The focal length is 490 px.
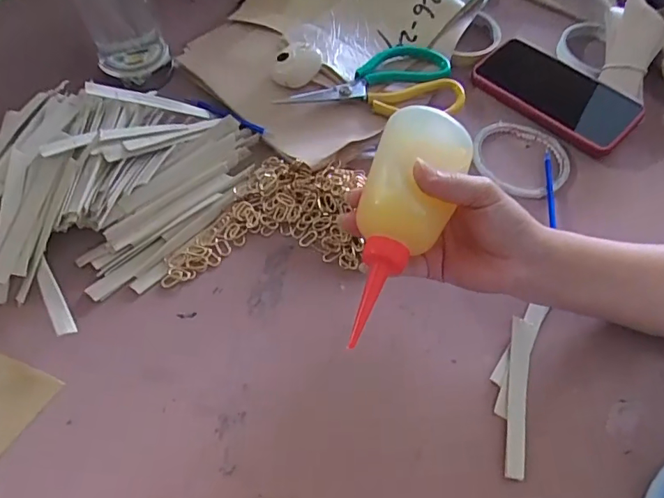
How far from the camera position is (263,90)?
0.48 m

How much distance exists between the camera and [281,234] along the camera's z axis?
0.43m

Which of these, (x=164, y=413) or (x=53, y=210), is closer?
(x=164, y=413)

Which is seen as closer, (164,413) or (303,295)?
(164,413)

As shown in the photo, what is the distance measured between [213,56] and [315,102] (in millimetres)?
125

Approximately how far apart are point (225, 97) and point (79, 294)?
0.23 meters

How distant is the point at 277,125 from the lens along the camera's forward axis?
474 millimetres

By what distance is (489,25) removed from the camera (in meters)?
0.56

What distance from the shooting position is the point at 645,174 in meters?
0.46

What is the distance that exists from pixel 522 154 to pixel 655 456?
28.0 cm

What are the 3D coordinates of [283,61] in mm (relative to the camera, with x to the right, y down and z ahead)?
(-47, -185, 489)

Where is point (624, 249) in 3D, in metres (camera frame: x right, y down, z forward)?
(0.216, 0.000, 0.351)

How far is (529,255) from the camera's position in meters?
0.34

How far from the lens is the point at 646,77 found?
494mm

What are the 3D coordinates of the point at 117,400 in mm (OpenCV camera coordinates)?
(-152, 108, 363)

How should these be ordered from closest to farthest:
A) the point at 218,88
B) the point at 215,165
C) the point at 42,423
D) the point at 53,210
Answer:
1. the point at 42,423
2. the point at 53,210
3. the point at 215,165
4. the point at 218,88

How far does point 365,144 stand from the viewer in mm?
466

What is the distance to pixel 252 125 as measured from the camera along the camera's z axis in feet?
1.55

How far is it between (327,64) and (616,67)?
301mm

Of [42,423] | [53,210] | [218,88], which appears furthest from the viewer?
[218,88]

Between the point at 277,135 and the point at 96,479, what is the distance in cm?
30.9

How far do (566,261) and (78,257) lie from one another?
0.38m

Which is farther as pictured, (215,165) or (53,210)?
(215,165)
